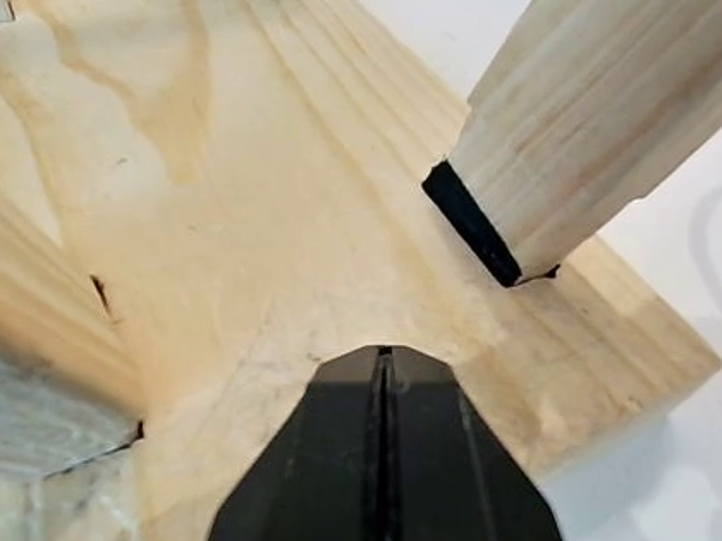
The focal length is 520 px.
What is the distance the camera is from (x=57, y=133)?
0.15 m

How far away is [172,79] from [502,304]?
127 mm

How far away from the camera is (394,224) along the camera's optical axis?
0.469 feet

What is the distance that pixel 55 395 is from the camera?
0.08m

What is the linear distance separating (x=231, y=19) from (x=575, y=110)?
5.64 inches

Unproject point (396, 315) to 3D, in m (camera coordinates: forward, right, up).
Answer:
(0.122, 0.008, -0.011)

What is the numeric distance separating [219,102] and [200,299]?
0.08m

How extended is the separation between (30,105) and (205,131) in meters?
0.05

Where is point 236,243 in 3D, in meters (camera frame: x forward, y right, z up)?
(0.134, -0.031, 0.007)

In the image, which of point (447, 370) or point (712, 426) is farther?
point (712, 426)

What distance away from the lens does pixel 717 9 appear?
0.282 feet

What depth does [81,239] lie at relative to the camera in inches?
5.12

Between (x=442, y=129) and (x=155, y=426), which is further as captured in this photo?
(x=442, y=129)

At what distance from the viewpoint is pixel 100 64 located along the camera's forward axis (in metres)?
0.18

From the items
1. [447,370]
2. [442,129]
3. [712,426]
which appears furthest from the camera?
[442,129]

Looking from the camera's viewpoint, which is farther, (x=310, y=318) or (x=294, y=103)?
(x=294, y=103)

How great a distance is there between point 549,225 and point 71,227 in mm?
115

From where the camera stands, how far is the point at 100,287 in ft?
0.40

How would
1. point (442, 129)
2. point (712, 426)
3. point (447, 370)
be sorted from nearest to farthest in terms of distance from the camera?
point (447, 370)
point (712, 426)
point (442, 129)

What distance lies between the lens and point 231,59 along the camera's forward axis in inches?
7.37

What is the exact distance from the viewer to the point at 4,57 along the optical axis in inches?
6.78

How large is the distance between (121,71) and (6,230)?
111mm

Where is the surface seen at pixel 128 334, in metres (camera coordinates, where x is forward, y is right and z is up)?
(0.114, -0.050, -0.014)
